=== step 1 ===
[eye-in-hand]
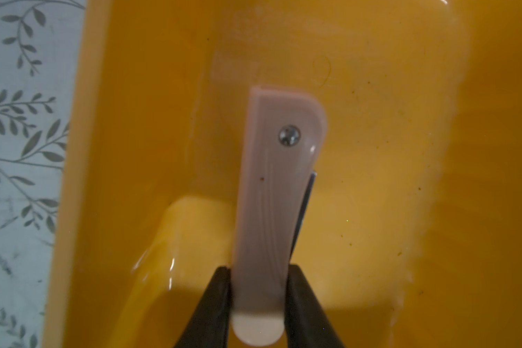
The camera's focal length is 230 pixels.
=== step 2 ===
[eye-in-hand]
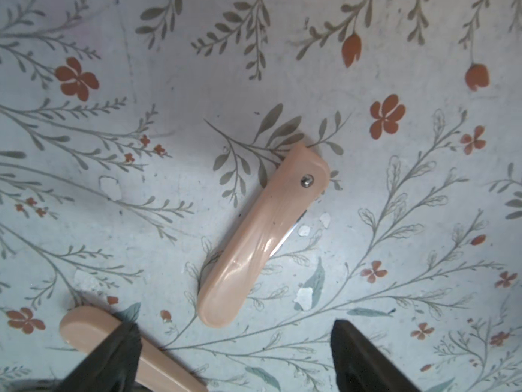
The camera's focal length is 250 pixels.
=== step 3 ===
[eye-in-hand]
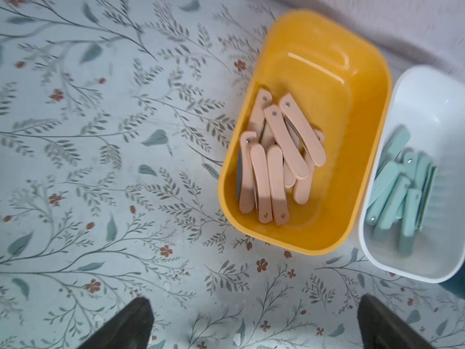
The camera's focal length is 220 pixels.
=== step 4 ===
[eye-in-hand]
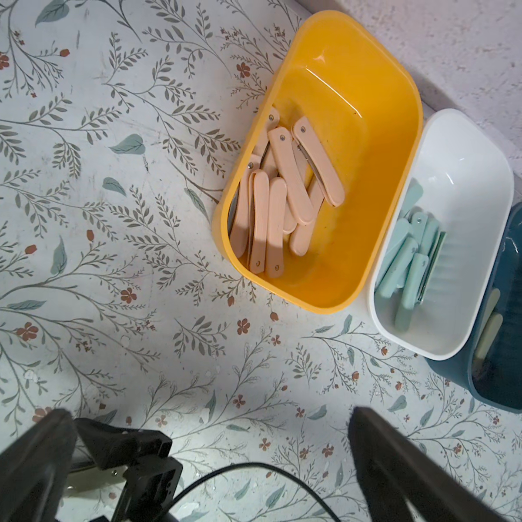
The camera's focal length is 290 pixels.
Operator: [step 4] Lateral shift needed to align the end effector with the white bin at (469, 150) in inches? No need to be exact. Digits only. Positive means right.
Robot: +12
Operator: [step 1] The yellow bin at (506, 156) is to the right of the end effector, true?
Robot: Yes
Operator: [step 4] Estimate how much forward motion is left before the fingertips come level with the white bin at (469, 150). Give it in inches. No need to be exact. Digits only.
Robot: 12
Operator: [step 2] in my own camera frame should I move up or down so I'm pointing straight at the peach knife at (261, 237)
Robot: up
